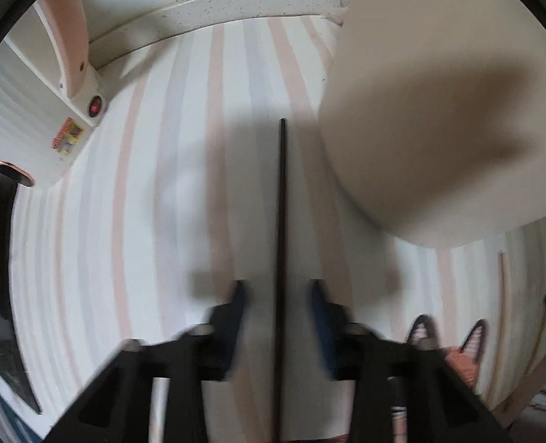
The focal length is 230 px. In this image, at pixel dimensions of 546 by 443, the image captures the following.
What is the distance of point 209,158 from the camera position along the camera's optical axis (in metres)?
0.146

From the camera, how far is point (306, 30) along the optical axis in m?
0.179

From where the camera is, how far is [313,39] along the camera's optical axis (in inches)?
6.88

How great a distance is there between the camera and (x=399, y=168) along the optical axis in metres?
0.082

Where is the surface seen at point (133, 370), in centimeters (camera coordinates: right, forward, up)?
(-4.6, 5.3, -4.8)

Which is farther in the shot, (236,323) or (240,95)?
(240,95)

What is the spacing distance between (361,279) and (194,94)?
0.185m

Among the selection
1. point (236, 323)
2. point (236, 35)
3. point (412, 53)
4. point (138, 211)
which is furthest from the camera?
point (236, 35)

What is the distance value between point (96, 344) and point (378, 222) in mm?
219

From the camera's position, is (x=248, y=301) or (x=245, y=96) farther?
(x=245, y=96)

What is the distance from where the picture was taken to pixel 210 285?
0.128 meters

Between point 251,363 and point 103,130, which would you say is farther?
point 103,130

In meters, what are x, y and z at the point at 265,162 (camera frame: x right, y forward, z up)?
(-0.005, 0.144, 0.038)

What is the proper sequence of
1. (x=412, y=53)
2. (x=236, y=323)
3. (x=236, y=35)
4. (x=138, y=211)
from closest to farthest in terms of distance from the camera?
(x=412, y=53)
(x=236, y=323)
(x=138, y=211)
(x=236, y=35)

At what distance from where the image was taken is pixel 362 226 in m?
0.133

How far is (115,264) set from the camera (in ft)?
0.435

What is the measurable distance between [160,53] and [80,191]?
6.55 inches

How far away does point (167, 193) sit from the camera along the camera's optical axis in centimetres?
14.2

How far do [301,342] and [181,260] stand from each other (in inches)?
3.42

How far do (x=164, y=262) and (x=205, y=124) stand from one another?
0.101 m

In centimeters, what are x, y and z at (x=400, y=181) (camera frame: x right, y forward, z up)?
(5.4, 8.7, 1.7)

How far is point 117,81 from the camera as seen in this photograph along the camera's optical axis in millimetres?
175

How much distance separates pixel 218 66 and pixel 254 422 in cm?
27.9
